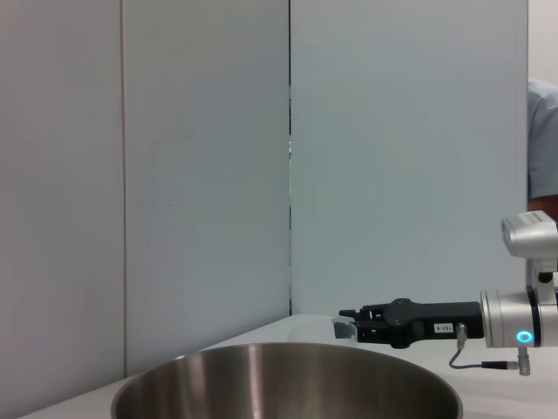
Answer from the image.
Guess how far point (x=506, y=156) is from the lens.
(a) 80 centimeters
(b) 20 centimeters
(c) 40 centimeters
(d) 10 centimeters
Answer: (a)
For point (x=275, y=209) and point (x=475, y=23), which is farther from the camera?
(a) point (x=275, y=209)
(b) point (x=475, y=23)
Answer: (a)
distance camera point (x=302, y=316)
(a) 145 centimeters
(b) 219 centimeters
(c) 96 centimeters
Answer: (c)
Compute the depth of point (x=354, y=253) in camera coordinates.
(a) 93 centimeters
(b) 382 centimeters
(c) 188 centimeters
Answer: (a)
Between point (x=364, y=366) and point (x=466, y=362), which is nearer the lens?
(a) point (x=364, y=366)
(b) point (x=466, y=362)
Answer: (a)
